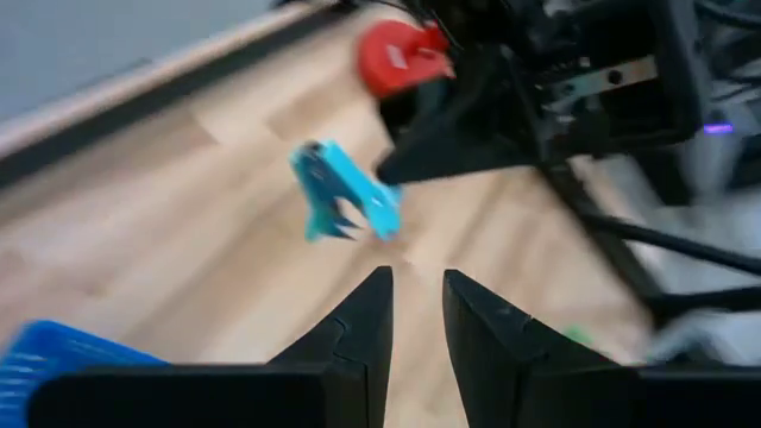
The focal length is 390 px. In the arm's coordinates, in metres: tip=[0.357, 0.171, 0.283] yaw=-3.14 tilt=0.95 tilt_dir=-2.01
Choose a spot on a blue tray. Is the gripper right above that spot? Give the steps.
Blue tray: pixel (54, 350)
Spot straight below the gripper: (227, 373)
Error right in the image ~ -0.113 m
Error up in the image ~ 0.003 m
Image right, in the arm's axes = (cos(yaw), sin(yaw)) = (cos(-3.14), sin(-3.14)) = (-1.000, -0.002)
Image up, in the arm's axes = (-sin(yaw), cos(yaw)) = (0.002, -1.000)
Move = error right * image right + error up * image up = -0.113 * (-1.000, -0.002) + 0.003 * (0.002, -1.000) = (0.113, -0.003) m
Target = tip + move = (0.357, 0.171) + (0.113, -0.003) = (0.470, 0.168) m
Length of the move = sqrt(0.113**2 + (-0.003)**2) = 0.113 m
Lined up (within 0.02 m)? 0.113 >= 0.02, so no
